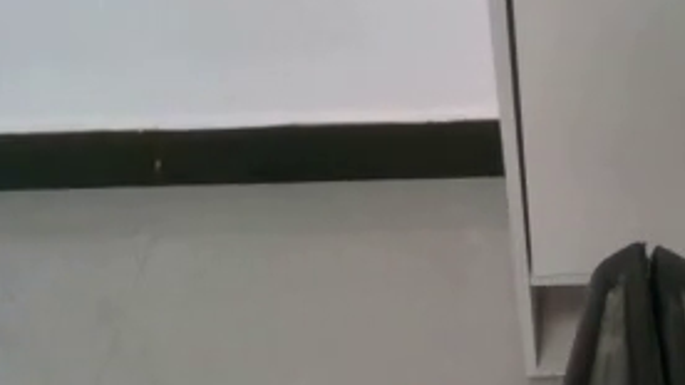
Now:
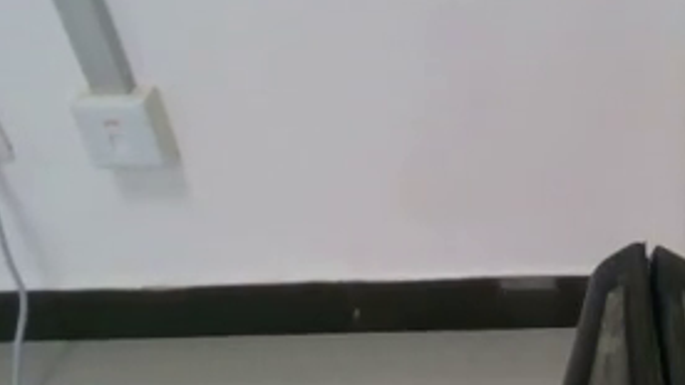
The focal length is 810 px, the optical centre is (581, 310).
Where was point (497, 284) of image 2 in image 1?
[302, 132]
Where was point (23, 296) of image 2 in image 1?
out of view
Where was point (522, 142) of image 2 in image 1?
out of view
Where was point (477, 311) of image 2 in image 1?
[286, 163]
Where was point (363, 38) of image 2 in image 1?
out of view
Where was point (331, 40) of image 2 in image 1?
out of view
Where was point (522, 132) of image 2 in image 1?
out of view
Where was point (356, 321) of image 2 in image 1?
[152, 174]
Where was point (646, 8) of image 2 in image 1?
out of view
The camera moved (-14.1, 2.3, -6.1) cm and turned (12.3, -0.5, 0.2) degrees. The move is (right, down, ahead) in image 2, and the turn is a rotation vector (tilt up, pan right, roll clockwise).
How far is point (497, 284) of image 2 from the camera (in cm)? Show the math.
In image 1: (302, 132)
Lens distortion: small
With the camera's turn undone = (302, 132) rotated by (-12.3, 0.5, -0.2) degrees = (316, 310)
Shift in x = 316 − 497 = -181 px
Pixels from centre = 316 − 581 = -265 px
Depth = (focal length × move right − pixels from centre × move ahead) ÷ shift = (810 × (-14.1) − (-265) × (-6.1)) ÷ (-181) = (-11421 − 1616.5) ÷ (-181) = -13037.5 ÷ (-181) = 72.0 cm
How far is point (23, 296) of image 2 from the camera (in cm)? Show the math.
In image 1: out of view, so can't triangulate
Depth ≈ 68.8 cm
